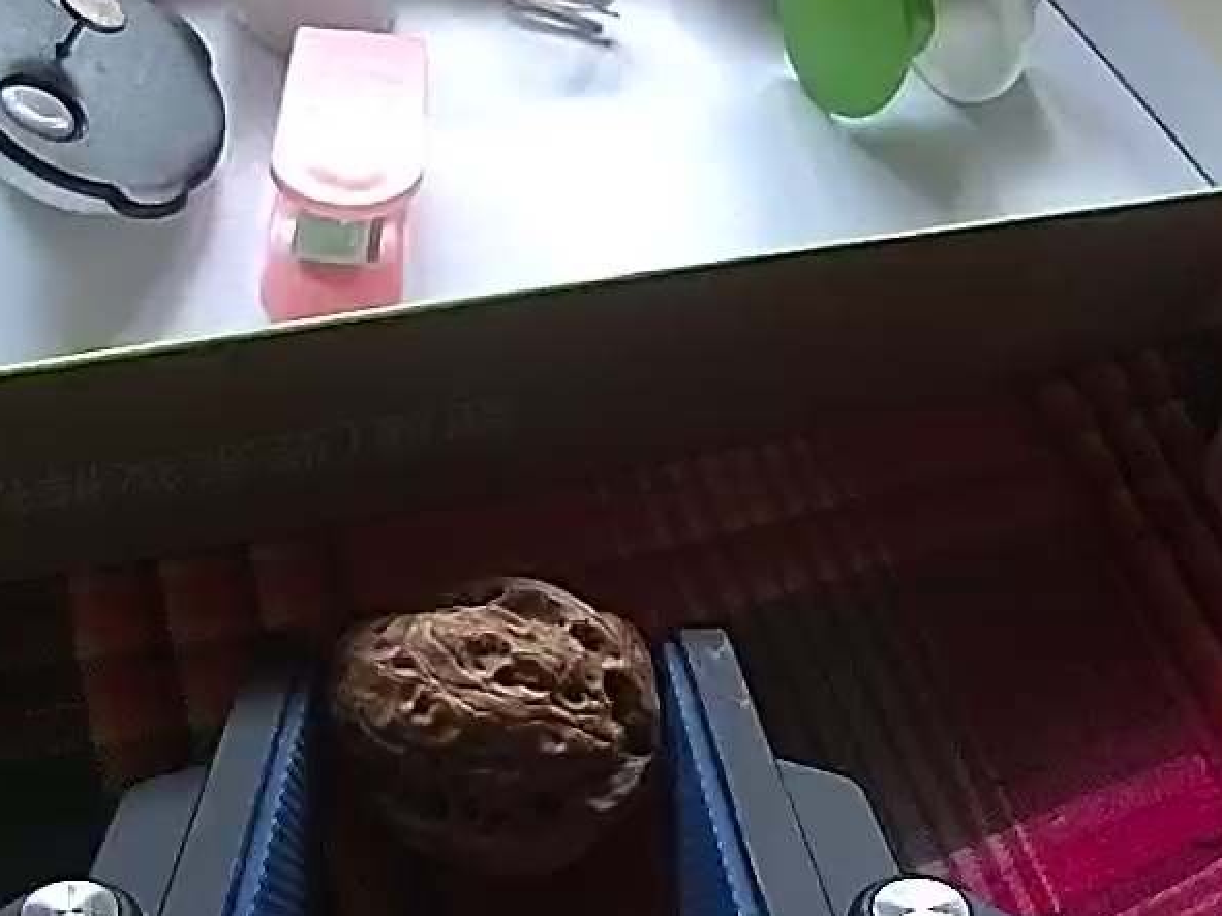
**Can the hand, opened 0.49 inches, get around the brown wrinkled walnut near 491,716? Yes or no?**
no

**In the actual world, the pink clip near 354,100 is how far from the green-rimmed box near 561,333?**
roughly 1.8 inches

